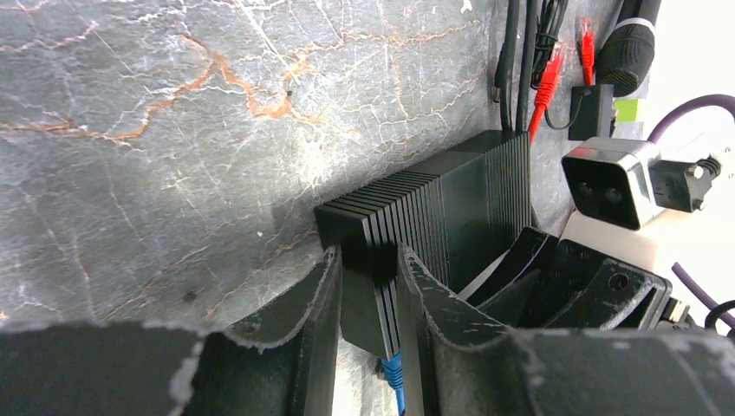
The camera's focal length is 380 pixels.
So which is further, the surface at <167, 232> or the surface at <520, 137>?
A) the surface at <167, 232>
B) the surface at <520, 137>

B

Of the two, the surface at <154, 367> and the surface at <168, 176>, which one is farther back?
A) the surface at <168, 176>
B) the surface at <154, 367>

A

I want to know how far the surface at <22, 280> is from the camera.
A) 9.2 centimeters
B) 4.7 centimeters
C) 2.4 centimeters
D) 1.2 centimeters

A

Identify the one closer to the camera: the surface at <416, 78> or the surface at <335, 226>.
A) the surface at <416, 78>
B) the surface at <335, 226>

B

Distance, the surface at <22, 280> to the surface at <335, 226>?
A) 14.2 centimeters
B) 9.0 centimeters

B

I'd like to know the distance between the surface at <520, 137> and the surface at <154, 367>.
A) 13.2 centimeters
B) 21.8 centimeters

B

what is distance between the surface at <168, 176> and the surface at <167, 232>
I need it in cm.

1.7 centimeters

